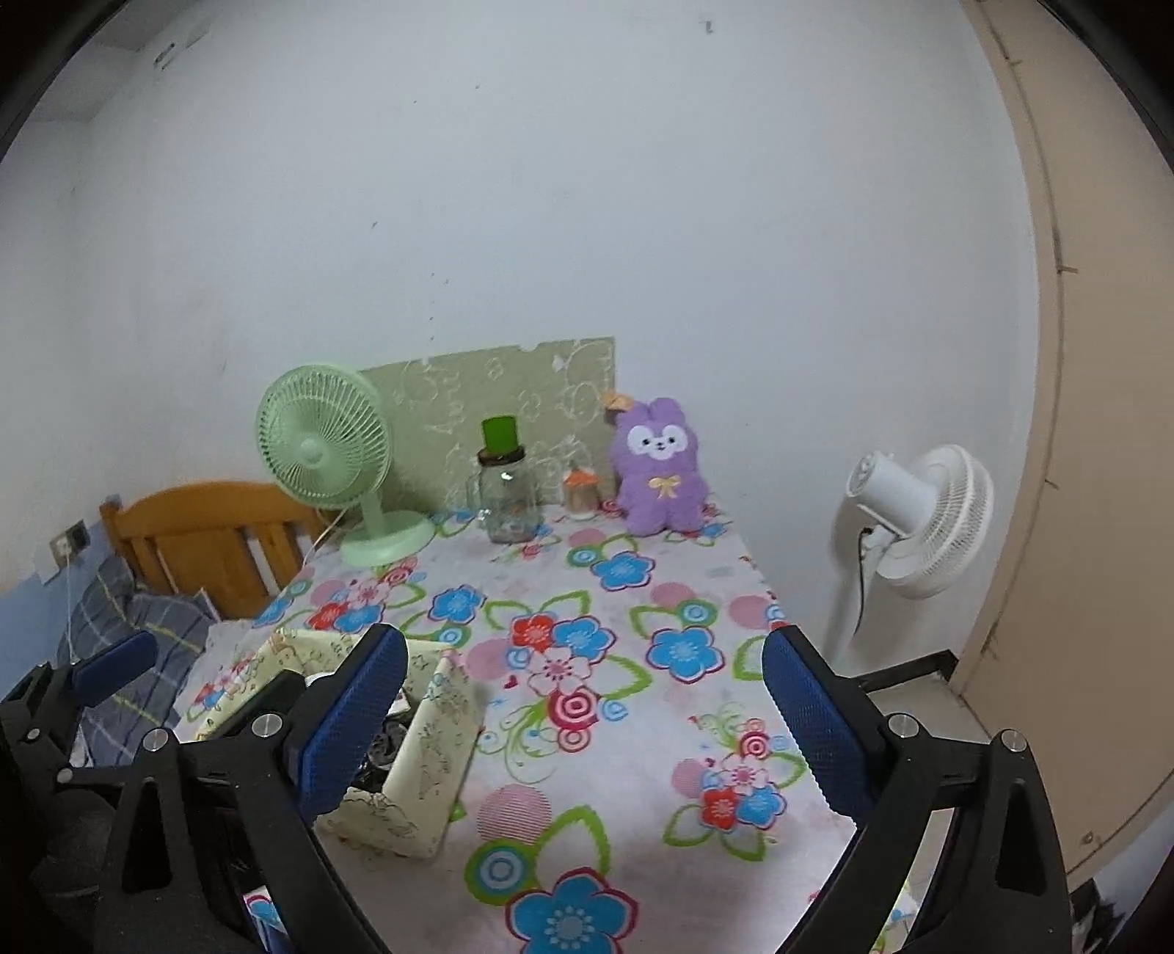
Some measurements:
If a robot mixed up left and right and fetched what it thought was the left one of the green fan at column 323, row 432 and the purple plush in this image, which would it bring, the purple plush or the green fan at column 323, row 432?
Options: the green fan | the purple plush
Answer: the purple plush
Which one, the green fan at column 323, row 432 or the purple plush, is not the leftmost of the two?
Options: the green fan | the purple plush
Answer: the purple plush
